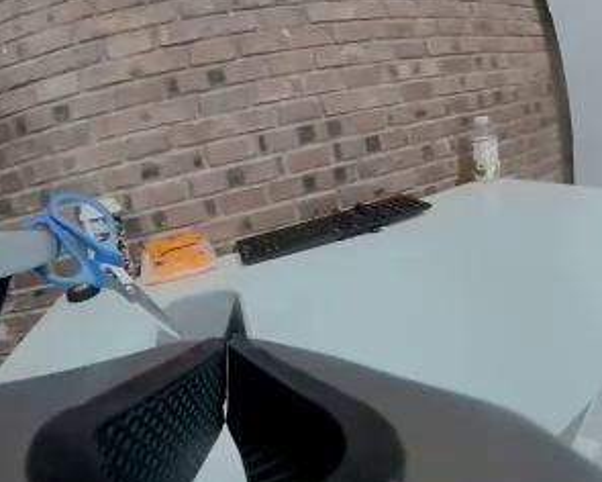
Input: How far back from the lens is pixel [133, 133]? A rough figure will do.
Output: 22 inches
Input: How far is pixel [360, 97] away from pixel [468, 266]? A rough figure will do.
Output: 19 inches
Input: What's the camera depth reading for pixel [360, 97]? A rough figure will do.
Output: 29 inches
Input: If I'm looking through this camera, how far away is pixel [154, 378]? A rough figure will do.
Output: 3 inches
